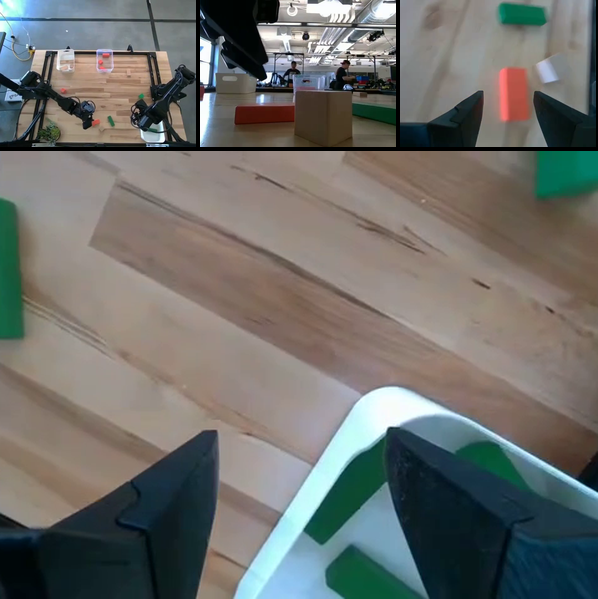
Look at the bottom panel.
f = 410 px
Q1. For the next grasp on the green blocks at pixel (359, 490), shift left or shift right?
A1. Right

Q2. remaining TCP advance to the green blocks at pixel (359, 490)? A rough figure will do.
A2. About 0.09 m

